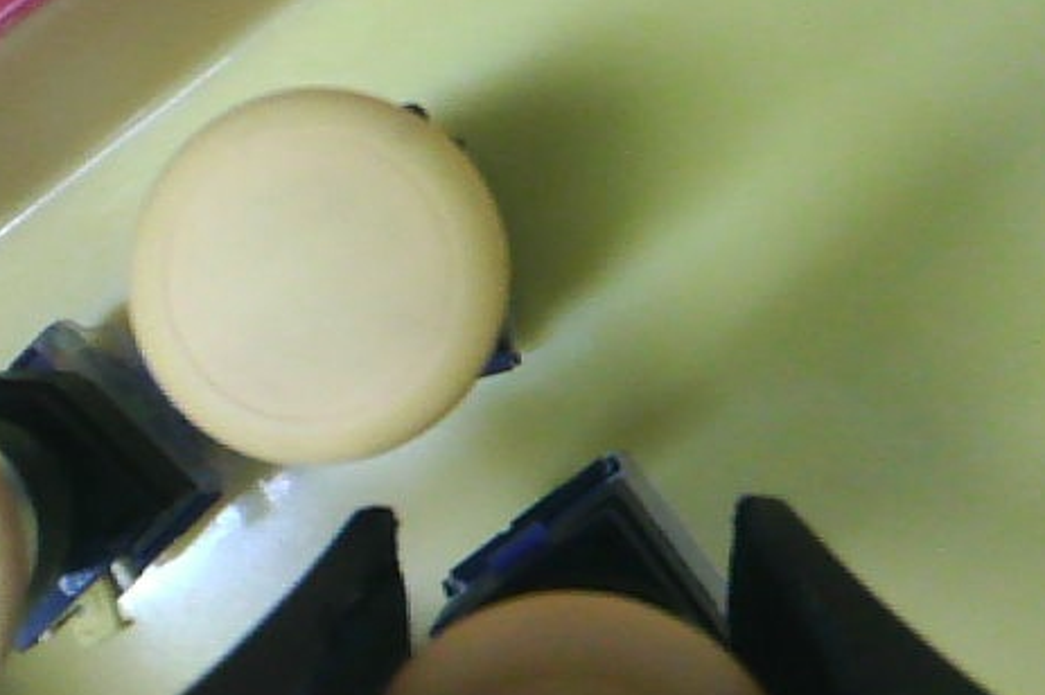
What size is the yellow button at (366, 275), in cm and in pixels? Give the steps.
Physical size: about 3.9 cm
Opposite edges: (134, 275), (508, 275)
Size in the image = 508 - 134 = 374 px
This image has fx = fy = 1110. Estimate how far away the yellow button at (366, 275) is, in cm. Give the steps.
Depth = focal length * physical size / size in the image = 1110 * 3.9 / 374 = 11.6 cm
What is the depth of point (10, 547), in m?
0.117
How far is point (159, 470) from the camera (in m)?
0.160
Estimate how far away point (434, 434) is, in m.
0.188
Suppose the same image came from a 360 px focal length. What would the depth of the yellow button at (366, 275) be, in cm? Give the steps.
Depth = focal length * physical size / size in the image = 360 * 3.9 / 374 = 3.8 cm
